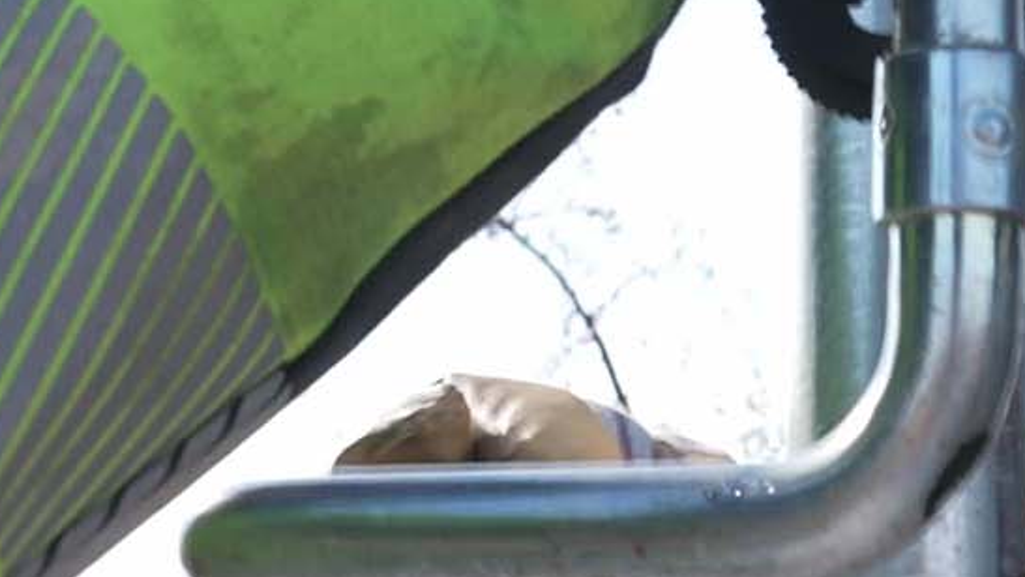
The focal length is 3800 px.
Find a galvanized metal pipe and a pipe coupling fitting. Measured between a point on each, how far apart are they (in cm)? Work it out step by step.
Galvanized metal pipe: pixel (742, 503), depth ≈ 94.4 cm
Pipe coupling fitting: pixel (958, 135), depth ≈ 97.3 cm
Difference across the image ≈ 10.5 cm
Depth difference = 97.3 - 94.4 = 2.9 cm
Distance = √(difference across the image² + depth difference²) = √(10.5² + 2.9²) = 10.9 cm
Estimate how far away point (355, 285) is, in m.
0.864
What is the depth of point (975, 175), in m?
0.968
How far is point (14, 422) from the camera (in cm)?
82.1
